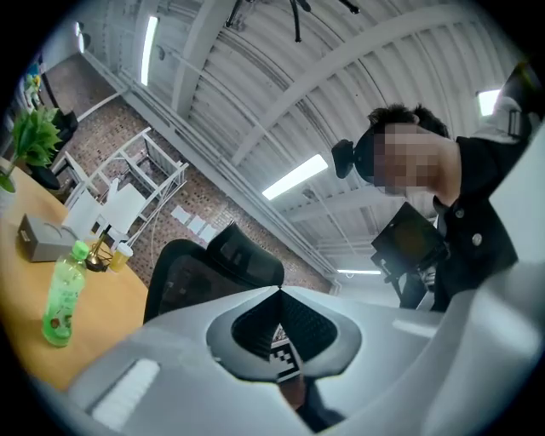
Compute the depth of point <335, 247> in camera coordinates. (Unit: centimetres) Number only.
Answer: 310.0
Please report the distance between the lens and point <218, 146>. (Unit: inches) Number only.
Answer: 92.9
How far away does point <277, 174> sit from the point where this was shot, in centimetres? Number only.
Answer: 237.6
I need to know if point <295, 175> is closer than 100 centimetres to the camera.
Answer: No.
